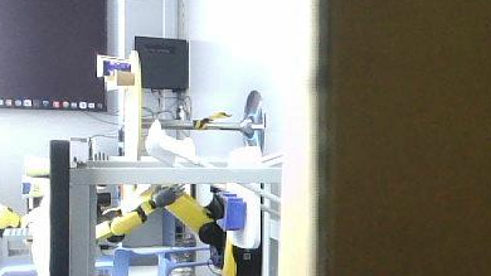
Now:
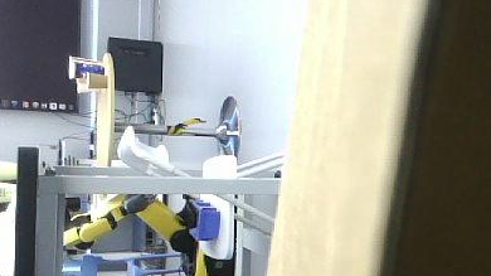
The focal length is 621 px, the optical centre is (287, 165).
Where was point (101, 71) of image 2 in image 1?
[128, 68]
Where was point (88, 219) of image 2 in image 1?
[119, 213]
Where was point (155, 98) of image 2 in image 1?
[181, 95]
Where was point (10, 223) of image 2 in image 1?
[45, 217]
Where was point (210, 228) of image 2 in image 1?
[238, 218]
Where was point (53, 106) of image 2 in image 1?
[83, 105]
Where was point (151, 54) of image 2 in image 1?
[177, 52]
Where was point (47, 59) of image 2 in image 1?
[75, 59]
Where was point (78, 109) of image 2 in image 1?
[107, 107]
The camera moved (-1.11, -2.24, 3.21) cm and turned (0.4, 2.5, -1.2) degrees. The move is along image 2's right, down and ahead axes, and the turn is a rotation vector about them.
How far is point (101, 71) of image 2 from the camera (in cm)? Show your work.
In image 1: (128, 68)
Lens distortion: small
Corrected for the turn = (128, 68) rotated by (-0.4, -2.5, 1.2) degrees = (101, 68)
Parallax in y = 68 - 71 = -3 px, too small to triangulate
Depth ≈ 360.1 cm
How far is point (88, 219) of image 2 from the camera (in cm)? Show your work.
In image 1: (119, 213)
Lens distortion: small
Corrected for the turn = (119, 213) rotated by (-0.4, -2.5, 1.2) degrees = (88, 214)
Parallax in y = 214 - 219 = -5 px, too small to triangulate
Depth ≈ 355.7 cm
